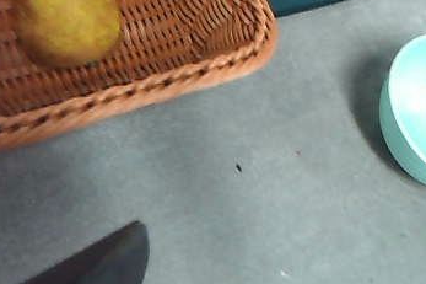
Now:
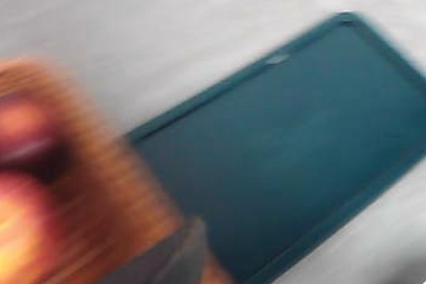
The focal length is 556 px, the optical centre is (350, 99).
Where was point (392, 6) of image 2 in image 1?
out of view
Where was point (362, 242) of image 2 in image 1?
[360, 17]
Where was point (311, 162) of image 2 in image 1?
out of view
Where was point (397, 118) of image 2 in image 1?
out of view
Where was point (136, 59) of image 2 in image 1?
out of view
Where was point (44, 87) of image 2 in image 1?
out of view
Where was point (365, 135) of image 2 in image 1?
out of view
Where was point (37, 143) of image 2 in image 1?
out of view
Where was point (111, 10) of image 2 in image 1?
out of view
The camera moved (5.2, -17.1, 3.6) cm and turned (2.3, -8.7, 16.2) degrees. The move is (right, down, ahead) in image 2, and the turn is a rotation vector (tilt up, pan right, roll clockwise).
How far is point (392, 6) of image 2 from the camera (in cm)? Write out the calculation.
Match in image 1: out of view, so can't triangulate
Estimated depth: about 57.3 cm
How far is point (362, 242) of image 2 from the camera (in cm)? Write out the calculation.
Match in image 1: (360, 17)
Lens distortion: small
With the camera's turn undone = (360, 17) rotated by (-2.3, 8.7, -16.2) degrees = (423, 27)
Disparity in y = 27 - 242 = -215 px
Pixels from centre = 27 - 99 = -72 px
Depth = (focal length * move down - pixels from centre * move ahead) / disparity = (556 * (-17.1) - (-72) * 3.6) / (-215) = (-9507.6 - (-259.2)) / (-215) = -9248.4 / (-215) = 43.0 cm
